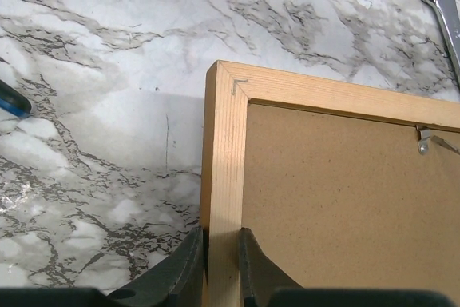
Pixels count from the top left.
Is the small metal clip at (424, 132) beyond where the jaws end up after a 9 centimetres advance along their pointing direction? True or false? false
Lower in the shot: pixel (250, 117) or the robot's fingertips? the robot's fingertips
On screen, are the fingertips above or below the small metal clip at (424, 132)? below
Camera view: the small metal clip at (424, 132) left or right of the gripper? right
